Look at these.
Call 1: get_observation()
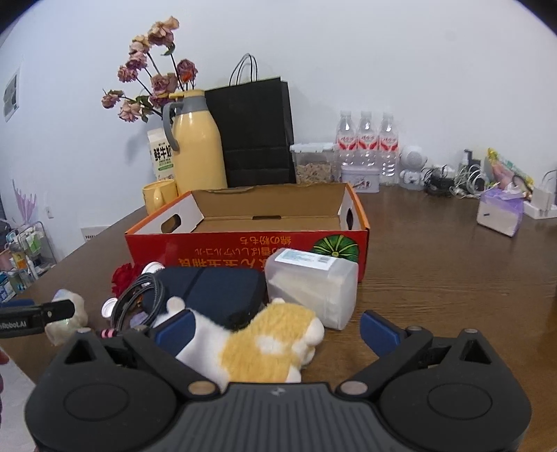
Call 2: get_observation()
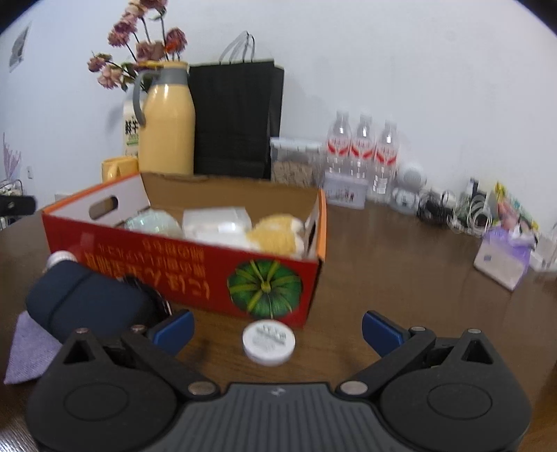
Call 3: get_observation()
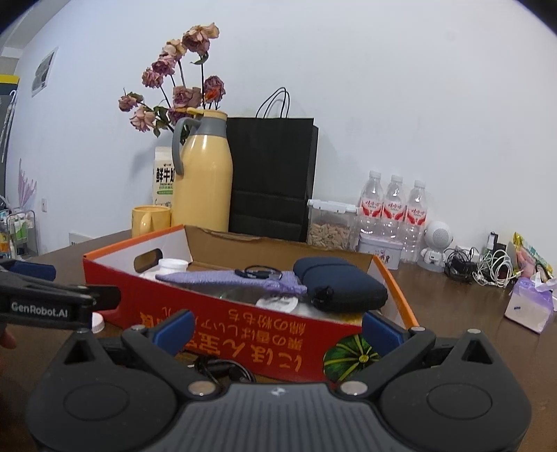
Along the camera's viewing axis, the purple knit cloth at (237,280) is 9.2 inches out.
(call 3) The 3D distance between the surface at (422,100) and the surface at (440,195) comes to 11.4 inches.
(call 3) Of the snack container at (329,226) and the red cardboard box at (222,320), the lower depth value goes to the red cardboard box.
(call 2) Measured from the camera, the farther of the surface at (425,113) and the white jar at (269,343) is the surface at (425,113).
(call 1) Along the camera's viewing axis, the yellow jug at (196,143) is 23.2 inches out.
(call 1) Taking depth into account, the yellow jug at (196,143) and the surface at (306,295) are 20.5 inches apart.
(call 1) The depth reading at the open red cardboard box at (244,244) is 12.0 inches.
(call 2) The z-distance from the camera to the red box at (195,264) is 7.9 inches.
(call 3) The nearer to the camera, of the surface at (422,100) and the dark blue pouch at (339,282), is the dark blue pouch at (339,282).
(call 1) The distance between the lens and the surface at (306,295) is 9.6 inches.
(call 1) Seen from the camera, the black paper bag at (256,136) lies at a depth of 26.9 inches.
